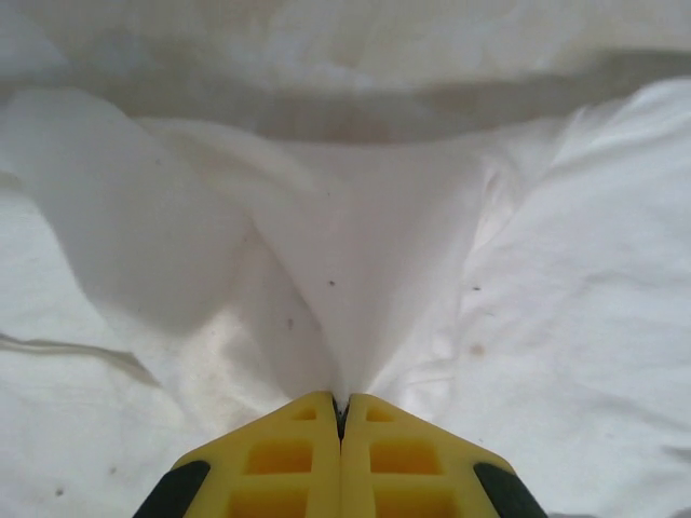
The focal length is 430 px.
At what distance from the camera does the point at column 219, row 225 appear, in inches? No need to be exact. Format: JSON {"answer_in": 6}
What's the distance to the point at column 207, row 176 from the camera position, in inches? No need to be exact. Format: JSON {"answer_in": 6}
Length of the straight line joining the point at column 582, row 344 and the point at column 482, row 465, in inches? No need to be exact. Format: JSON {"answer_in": 6}
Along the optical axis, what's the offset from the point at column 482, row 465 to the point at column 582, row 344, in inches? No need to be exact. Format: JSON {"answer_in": 5}
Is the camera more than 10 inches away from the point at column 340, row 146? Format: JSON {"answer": false}
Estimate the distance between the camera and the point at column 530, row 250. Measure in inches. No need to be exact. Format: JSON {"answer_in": 7}
